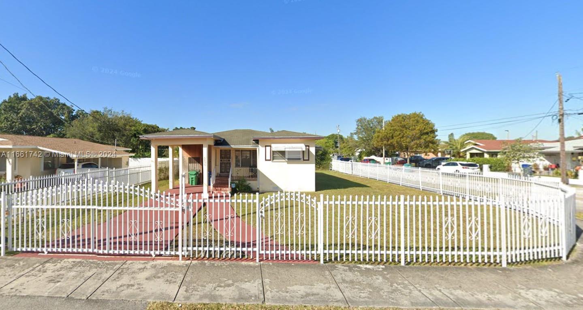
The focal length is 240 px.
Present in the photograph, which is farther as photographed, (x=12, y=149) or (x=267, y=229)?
(x=12, y=149)

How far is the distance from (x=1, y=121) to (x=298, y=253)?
2548 inches

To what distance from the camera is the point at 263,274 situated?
4.34m

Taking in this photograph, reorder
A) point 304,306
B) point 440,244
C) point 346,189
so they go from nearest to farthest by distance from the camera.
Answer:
1. point 304,306
2. point 440,244
3. point 346,189

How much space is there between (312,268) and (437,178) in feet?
39.4

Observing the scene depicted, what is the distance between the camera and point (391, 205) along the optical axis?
460 cm

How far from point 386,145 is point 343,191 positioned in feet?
87.2

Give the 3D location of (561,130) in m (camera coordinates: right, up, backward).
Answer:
(18.74, 1.72, -16.44)

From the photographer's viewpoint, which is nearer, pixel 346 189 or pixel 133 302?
pixel 133 302

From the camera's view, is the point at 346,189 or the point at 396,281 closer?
the point at 396,281

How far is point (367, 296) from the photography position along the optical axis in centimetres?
369

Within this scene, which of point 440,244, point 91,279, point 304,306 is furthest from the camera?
point 440,244

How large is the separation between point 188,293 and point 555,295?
582 cm

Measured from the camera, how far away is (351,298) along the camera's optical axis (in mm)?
3656

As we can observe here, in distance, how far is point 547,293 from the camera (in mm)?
3830

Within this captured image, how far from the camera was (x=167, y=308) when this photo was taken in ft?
10.9

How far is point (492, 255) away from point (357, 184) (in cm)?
1334

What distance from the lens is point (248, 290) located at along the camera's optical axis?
3.81m

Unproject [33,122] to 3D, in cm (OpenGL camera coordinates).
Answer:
(-4999, 637, -4591)

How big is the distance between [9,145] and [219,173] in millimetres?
13090

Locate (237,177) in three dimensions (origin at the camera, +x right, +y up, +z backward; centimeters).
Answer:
(-364, -152, -1587)

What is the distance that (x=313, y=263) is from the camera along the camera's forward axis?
15.8 ft

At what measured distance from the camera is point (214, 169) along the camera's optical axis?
15.4m
